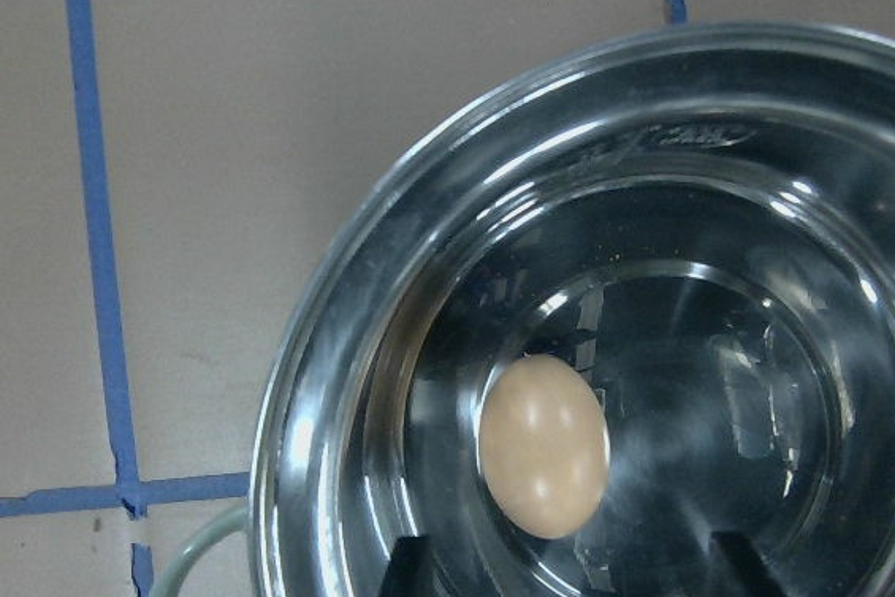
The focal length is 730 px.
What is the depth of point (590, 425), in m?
0.253
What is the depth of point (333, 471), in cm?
18.5
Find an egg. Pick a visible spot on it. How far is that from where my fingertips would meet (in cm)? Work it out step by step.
Where the fingertips would meet: at (568, 575), depth ≈ 16.0 cm
Egg: at (544, 436), depth ≈ 24.6 cm
Ahead = object depth − fingertip depth = 24.6 − 16.0 = 8.6 cm
Right of the fingertips ≈ -0.1 cm
Down from the fingertips ≈ -1.6 cm
Straight-line distance = √(ahead² + right² + down²) = √(8.6² + (-0.1)² + (-1.6)²) = 8.7 cm
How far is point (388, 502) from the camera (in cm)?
22.3
